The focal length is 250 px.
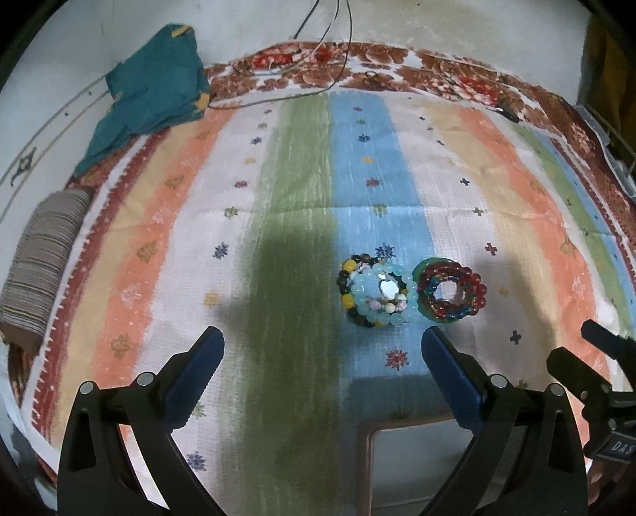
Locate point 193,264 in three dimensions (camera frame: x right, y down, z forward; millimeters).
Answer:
(-153, 3, 262)

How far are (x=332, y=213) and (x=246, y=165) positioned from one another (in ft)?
0.561

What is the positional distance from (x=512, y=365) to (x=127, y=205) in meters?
0.620

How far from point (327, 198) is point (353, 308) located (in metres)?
0.150

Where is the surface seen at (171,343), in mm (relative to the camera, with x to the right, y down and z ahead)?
(-160, 86, 214)

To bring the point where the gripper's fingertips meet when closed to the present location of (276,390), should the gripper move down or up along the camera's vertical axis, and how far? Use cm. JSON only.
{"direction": "down", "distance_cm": 7.9}

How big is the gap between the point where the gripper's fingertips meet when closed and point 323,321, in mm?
99

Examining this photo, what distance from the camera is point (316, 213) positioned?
297 mm

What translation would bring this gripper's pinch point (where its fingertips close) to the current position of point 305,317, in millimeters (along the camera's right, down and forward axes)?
(-15, 18, 98)

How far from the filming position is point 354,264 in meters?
0.256

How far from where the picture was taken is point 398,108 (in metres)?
0.445

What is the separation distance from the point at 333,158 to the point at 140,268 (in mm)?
324

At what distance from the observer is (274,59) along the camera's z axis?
596mm

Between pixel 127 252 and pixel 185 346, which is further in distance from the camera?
pixel 127 252

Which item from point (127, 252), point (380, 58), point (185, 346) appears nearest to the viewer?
point (185, 346)

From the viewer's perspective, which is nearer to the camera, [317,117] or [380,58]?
[317,117]

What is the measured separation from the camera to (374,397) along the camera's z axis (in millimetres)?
189

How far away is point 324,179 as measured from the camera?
32.8 centimetres

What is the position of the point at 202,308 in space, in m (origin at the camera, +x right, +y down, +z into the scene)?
(-0.127, 0.050, 0.235)

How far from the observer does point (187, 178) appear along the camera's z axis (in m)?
0.348

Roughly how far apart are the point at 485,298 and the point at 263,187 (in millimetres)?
316

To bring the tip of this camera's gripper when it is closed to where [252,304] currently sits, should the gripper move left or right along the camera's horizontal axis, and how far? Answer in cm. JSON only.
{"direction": "left", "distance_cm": 7.0}

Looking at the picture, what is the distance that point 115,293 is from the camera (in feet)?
0.806

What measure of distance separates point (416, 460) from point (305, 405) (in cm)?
11.2

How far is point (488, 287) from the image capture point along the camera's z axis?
233 mm

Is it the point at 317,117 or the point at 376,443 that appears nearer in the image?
the point at 376,443

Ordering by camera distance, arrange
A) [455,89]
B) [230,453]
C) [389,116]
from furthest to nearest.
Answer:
1. [455,89]
2. [389,116]
3. [230,453]
